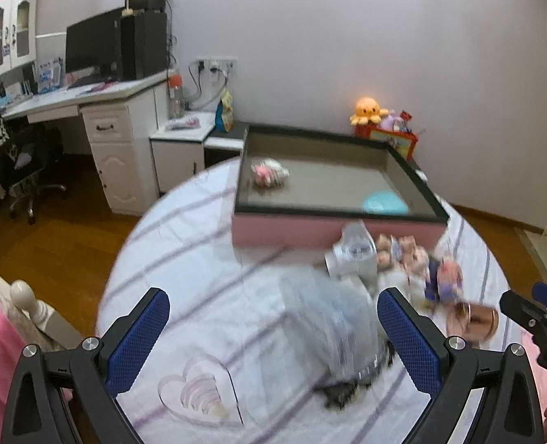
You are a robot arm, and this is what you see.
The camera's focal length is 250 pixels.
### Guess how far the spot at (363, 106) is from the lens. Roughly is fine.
The estimated depth of the spot at (363, 106) from the camera is 117 centimetres.

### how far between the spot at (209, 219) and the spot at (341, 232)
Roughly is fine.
The Euclidean distance from the spot at (209, 219) to the spot at (341, 232) measures 16 centimetres.

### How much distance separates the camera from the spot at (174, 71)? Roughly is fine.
The spot at (174, 71) has a depth from the camera of 120 centimetres.

